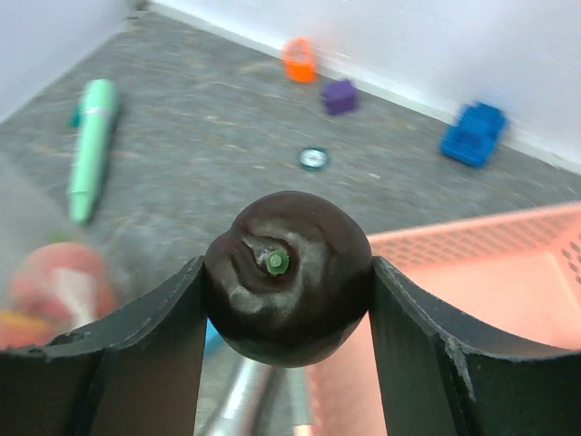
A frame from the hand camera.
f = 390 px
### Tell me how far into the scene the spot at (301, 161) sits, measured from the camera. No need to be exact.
The camera is 51cm from the spot at (301, 161).

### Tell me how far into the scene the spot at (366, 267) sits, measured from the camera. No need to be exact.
The camera is 13cm from the spot at (366, 267).

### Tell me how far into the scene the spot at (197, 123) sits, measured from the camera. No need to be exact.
The camera is 57cm from the spot at (197, 123).

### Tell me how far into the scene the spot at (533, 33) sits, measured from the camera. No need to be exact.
The camera is 40cm from the spot at (533, 33).

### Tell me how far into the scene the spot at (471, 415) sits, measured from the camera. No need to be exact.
The camera is 6cm from the spot at (471, 415).

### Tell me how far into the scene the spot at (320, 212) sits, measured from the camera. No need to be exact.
The camera is 13cm from the spot at (320, 212).

